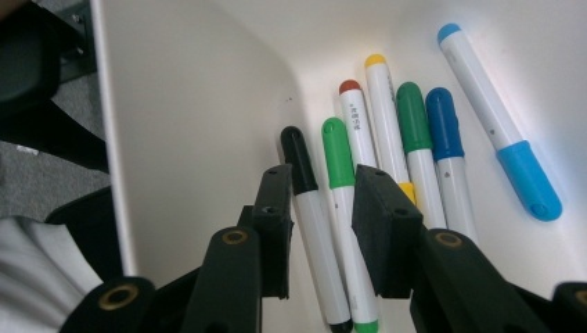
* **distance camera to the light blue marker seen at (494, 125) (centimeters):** 18
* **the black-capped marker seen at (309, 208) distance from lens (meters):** 0.19
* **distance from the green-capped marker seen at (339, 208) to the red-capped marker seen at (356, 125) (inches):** 2
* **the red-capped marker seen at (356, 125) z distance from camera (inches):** 8
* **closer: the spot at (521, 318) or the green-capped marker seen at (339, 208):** spot at (521, 318)
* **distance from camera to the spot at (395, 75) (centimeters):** 20
